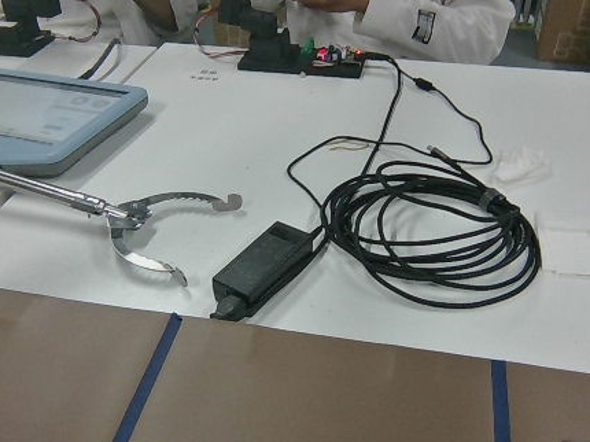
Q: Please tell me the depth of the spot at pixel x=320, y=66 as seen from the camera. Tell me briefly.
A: Depth: 39.5 inches.
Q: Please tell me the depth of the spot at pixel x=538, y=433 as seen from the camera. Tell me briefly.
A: Depth: 15.8 inches.
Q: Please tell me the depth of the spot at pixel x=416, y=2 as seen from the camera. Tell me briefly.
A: Depth: 45.4 inches.
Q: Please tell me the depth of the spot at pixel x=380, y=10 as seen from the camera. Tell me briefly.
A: Depth: 44.3 inches.
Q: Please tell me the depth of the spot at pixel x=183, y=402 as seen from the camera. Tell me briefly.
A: Depth: 16.9 inches.
